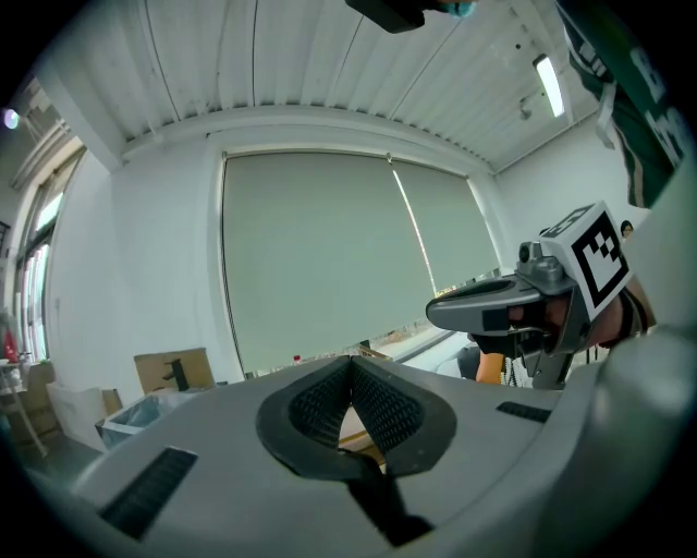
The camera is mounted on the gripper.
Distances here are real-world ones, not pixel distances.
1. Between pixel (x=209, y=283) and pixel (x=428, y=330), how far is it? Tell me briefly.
I'd say 7.0 feet.
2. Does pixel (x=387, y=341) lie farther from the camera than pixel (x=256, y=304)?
Yes.
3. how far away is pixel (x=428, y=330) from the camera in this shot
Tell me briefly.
It's about 5.9 feet away.
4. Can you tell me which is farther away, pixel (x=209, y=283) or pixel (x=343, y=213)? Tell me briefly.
Pixel (x=343, y=213) is the more distant one.
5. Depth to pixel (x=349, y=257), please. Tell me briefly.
Roughly 4.6 feet.
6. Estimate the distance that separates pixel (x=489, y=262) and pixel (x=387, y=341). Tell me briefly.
The distance is about 7.2 feet.
